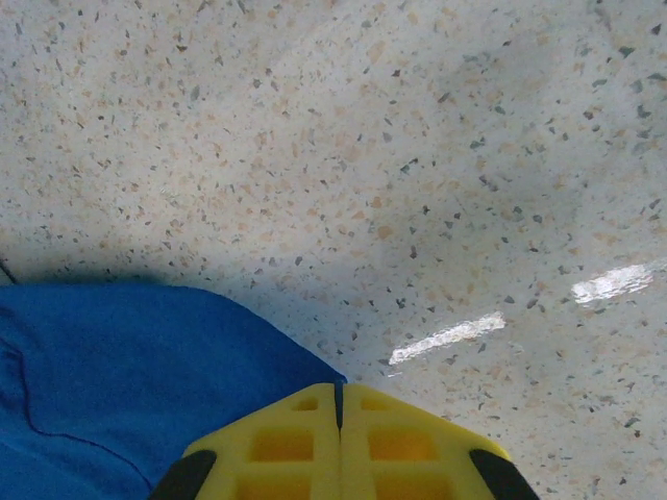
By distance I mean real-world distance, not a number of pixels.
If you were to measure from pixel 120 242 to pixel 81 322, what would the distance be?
0.04m

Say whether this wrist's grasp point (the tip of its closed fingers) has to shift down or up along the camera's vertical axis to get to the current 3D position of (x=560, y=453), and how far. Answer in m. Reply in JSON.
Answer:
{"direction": "down", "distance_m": 0.027}

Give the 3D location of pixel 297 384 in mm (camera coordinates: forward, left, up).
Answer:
(135, 12, -43)

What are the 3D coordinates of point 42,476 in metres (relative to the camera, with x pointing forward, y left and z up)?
(0.199, 0.144, -0.110)

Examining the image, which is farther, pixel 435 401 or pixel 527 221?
pixel 435 401

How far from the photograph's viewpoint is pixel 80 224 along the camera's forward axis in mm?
154

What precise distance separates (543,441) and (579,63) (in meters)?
0.11

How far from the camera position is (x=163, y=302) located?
5.57 inches

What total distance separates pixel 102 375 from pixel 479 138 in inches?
6.46

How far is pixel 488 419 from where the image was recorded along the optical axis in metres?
0.13

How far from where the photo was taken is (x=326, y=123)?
4.38 inches

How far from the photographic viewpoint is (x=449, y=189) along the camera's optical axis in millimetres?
107

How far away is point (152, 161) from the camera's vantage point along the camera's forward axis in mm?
133

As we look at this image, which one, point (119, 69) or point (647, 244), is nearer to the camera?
point (647, 244)

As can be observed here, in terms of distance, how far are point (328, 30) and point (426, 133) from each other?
0.04m

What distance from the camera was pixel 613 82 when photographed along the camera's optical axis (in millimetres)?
88

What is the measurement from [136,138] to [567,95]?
12.4 centimetres

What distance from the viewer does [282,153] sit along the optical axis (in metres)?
0.12

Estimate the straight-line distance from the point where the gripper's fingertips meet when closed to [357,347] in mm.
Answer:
42

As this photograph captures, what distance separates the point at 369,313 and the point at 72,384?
13.4 cm

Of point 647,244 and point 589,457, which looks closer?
point 647,244

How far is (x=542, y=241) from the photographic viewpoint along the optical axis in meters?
0.10

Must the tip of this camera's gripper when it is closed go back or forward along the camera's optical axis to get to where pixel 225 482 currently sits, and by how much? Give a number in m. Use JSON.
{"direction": "back", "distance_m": 0.037}

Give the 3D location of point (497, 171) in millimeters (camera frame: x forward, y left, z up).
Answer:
(102, -41, 21)

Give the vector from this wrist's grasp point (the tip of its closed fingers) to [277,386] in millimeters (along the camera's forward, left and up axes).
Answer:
(44, 21, -10)
